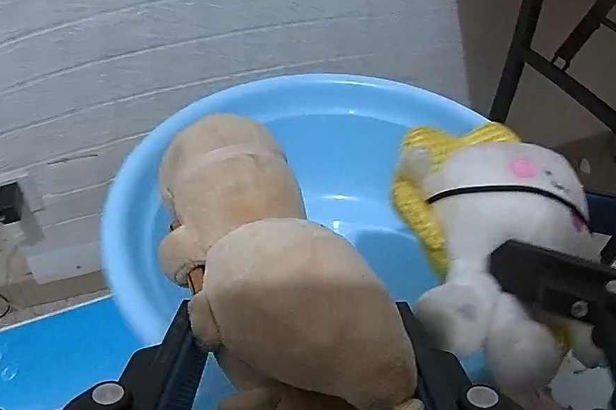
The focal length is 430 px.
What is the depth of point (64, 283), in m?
0.849
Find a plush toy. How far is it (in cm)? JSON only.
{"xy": [298, 320], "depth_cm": 8.5}
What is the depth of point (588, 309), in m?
0.095
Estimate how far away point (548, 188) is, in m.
0.129
